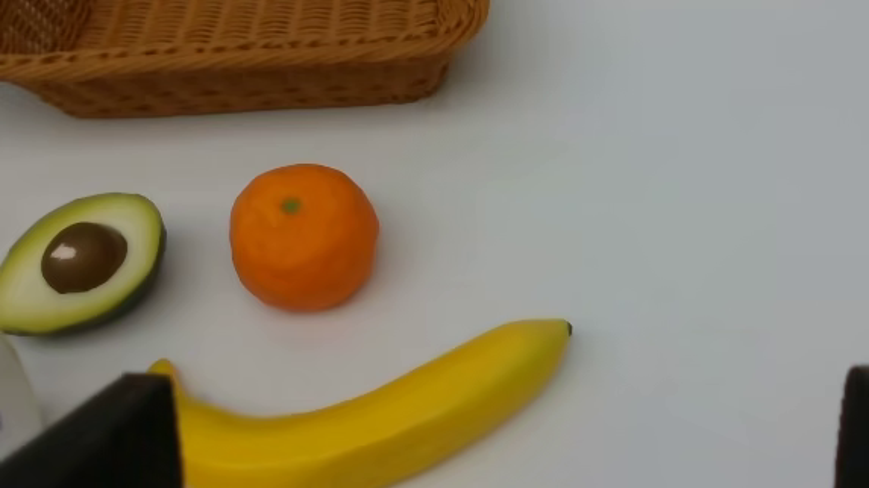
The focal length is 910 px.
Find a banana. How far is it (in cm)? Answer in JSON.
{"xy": [311, 459], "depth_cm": 37.1}
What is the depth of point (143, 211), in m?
0.453
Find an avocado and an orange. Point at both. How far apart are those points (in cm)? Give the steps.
Avocado: pixel (85, 262), depth ≈ 42.9 cm
Orange: pixel (301, 223), depth ≈ 43.0 cm
Offset across the image ≈ 10.1 cm
Depth offset = 43.0 - 42.9 = 0.1 cm
Distance = sqrt(offset across the image^2 + depth offset^2) = sqrt(10.1^2 + 0.1^2) = 10.1 cm
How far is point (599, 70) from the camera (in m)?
0.582
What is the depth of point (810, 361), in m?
0.431
